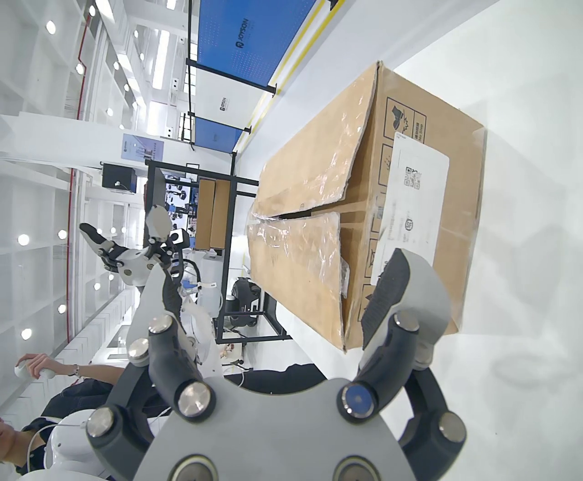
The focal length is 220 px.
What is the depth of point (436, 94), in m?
0.288
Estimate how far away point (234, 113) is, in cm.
273.3
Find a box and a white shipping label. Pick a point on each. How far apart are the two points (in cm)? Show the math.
Box: at (337, 199), depth ≈ 17.3 cm
White shipping label: at (417, 172), depth ≈ 19.2 cm
Gap across the image ≈ 8.1 cm
Depth gap = 19.2 - 17.3 = 1.9 cm
Distance = sqrt(gap across the image^2 + depth gap^2) = sqrt(8.1^2 + 1.9^2) = 8.3 cm
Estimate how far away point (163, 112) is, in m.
4.250
